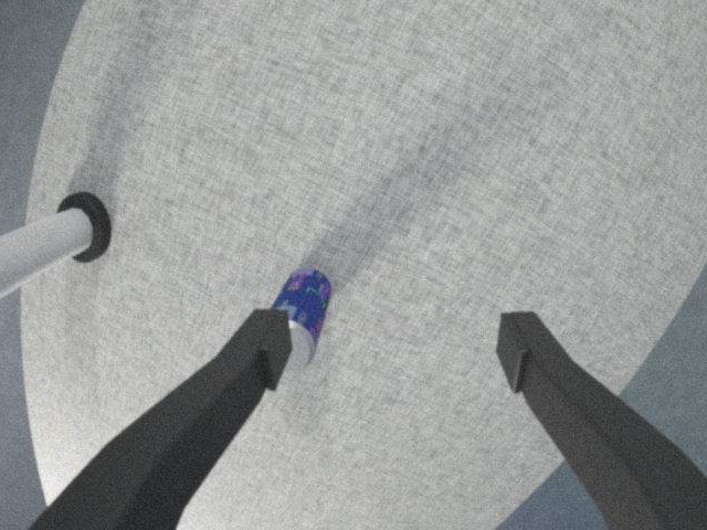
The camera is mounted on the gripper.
For a straight-on approach to the spot at [323, 13], what lateral and vertical repositioning does the gripper need first? No need to be exact.

74 millimeters left and 184 millimeters up should do it.

is the can near [304, 314] more right than the gripper fingers
Return a boolean.

false

right shift needed to reach the spot at [306, 147]? Return a boolean.

false

Measure the sideways offset of the spot at [424, 272] from the jaws. No need to be exact.

31 millimeters right to line up with the spot at [424, 272].

How far do you have to raise or lower the gripper, in its own frame, to point straight at the spot at [306, 147]? No need to be exact.

I'd say 42 millimeters up.

how far till the fingertips are even with the can near [304, 314]
No need to be exact.

191 millimeters along the approach axis.

